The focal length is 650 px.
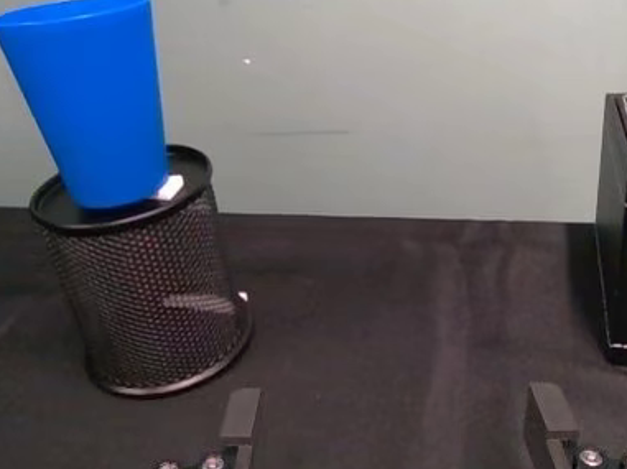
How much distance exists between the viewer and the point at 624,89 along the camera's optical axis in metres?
0.649

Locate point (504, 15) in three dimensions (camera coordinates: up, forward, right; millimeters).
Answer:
(225, 644, 196)

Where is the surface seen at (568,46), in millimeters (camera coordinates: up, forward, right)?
(193, 644, 263)

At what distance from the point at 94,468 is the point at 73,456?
0.014 m

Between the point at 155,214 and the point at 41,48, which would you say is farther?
the point at 155,214

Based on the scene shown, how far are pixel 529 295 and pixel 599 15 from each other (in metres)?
0.402

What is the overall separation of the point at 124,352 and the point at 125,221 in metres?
0.072

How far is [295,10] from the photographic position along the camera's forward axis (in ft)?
2.289

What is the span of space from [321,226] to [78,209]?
0.658 feet

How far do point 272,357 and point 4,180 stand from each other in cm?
72.8

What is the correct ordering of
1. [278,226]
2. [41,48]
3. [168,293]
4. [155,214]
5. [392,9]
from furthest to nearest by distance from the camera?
1. [392,9]
2. [278,226]
3. [168,293]
4. [155,214]
5. [41,48]

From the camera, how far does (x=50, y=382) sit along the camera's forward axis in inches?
13.61

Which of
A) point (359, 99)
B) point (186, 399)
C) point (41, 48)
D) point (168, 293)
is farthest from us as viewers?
point (359, 99)

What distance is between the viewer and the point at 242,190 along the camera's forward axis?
0.830 metres

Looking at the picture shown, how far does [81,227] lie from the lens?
0.895 ft

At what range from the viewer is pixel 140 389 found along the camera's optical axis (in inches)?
12.58

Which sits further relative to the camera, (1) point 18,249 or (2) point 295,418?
(1) point 18,249

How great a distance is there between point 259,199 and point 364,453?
0.578 m

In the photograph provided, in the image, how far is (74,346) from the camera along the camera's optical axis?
37.1cm

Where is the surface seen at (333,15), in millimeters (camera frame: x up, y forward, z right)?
(237, 689, 21)

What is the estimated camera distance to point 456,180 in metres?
0.749

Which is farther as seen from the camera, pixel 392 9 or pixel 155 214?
pixel 392 9

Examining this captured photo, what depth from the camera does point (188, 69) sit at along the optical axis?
76.6 cm
